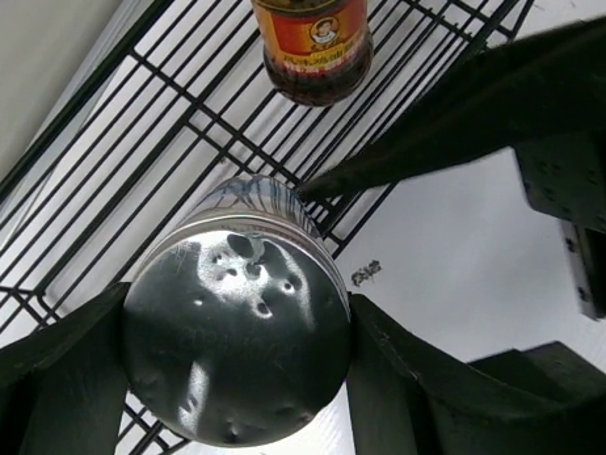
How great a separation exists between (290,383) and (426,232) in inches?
13.65

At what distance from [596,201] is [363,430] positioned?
0.324ft

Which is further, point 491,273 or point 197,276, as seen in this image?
point 491,273

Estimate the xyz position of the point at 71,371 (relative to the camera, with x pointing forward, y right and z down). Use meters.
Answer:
(0.094, -0.044, 0.028)

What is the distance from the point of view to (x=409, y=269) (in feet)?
1.456

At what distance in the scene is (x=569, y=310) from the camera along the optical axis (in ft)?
1.401

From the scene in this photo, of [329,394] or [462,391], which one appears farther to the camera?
[329,394]

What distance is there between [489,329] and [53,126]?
35.7cm

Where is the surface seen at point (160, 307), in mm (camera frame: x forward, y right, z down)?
(118, -34, 19)

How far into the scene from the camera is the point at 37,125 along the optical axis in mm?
518

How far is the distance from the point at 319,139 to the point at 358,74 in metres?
0.165

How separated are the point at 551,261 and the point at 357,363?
0.364m

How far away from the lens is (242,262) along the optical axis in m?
0.119

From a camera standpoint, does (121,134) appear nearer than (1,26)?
No

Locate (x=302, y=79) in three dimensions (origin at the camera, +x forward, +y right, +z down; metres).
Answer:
(0.294, -0.001, -0.083)

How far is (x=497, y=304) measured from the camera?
0.432 m

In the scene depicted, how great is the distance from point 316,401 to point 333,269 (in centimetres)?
3.3

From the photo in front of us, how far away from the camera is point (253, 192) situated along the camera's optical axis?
0.163m

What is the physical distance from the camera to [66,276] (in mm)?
467

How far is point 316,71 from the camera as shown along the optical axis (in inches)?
11.26

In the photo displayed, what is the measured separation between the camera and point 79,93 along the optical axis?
23.4cm

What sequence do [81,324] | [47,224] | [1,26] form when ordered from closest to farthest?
[81,324]
[1,26]
[47,224]

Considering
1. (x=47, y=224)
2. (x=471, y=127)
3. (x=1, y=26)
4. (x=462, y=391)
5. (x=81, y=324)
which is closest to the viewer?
(x=462, y=391)
